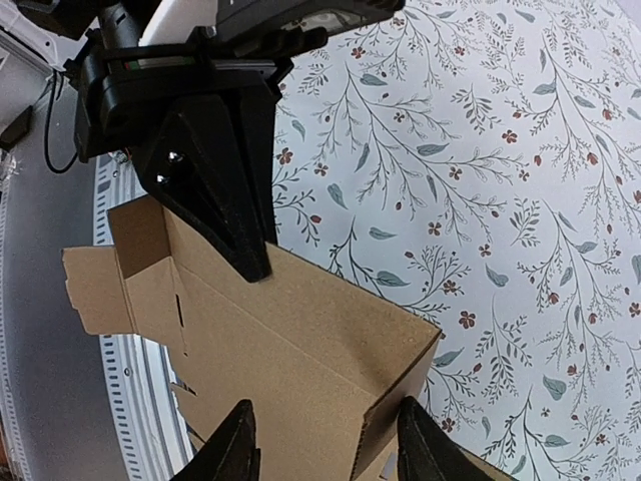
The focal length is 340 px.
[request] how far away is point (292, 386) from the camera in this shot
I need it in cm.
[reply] about 16.1 cm
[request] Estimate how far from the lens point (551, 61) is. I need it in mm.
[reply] about 322 mm
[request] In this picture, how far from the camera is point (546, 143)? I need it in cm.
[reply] about 30.8 cm
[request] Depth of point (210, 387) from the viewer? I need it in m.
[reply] about 0.231 m
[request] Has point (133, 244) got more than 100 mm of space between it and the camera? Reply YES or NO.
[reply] YES
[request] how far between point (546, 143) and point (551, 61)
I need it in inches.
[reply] about 5.0 in
